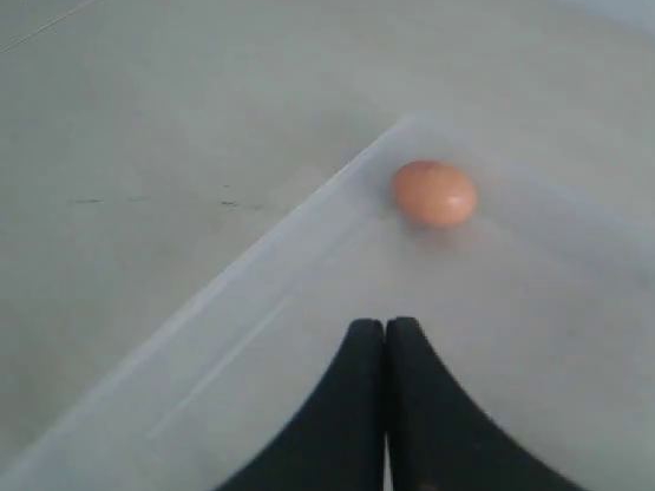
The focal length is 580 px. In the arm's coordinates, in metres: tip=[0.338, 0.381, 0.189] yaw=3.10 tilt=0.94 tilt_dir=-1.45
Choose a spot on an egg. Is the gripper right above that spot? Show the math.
Egg: pixel (434, 192)
Going straight down, the gripper lands at: (460, 487)
Error right in the picture ≈ -0.001 m
Error up in the picture ≈ 0.160 m
Picture right, in the arm's axes = (cos(yaw), sin(yaw)) = (cos(3.10), sin(3.10)) = (-0.999, 0.042)
Picture up, in the arm's axes = (-sin(yaw), cos(yaw)) = (-0.042, -0.999)
Move = error right · picture right + error up · picture up = -0.001 · (-0.999, 0.042) + 0.160 · (-0.042, -0.999) = (-0.006, -0.160) m
Goal = tip + move = (0.338, 0.381) + (-0.006, -0.160) = (0.332, 0.221) m
Distance to move = √((-0.006)² + (-0.160)²) = 0.160 m
Lined up (within 0.02 m)? 0.160 ≥ 0.02, so no
